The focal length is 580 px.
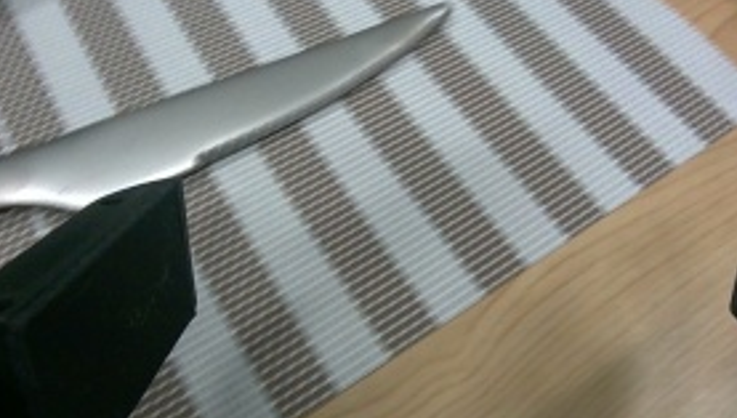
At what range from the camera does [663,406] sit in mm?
107

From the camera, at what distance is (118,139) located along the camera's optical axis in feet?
0.416

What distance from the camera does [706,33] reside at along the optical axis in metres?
0.147

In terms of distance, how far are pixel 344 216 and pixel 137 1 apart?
8.2 centimetres

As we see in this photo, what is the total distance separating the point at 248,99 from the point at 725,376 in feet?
0.376

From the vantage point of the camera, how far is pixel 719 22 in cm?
14.9

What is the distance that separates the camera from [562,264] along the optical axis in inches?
4.69

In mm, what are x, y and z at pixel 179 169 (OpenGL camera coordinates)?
(-40, 9, -125)

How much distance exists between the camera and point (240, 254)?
0.120m

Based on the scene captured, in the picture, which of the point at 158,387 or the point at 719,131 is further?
the point at 719,131

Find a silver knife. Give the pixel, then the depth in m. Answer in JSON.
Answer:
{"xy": [152, 137], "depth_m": 0.127}

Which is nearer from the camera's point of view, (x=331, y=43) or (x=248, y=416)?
(x=248, y=416)

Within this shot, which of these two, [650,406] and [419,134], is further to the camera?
[419,134]

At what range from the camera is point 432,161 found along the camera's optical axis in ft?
0.424

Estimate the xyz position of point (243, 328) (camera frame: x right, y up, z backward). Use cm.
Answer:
(-2.4, -2.3, -11.3)

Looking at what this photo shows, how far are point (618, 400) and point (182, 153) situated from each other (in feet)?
0.332

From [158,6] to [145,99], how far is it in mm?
30

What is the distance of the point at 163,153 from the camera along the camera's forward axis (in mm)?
126
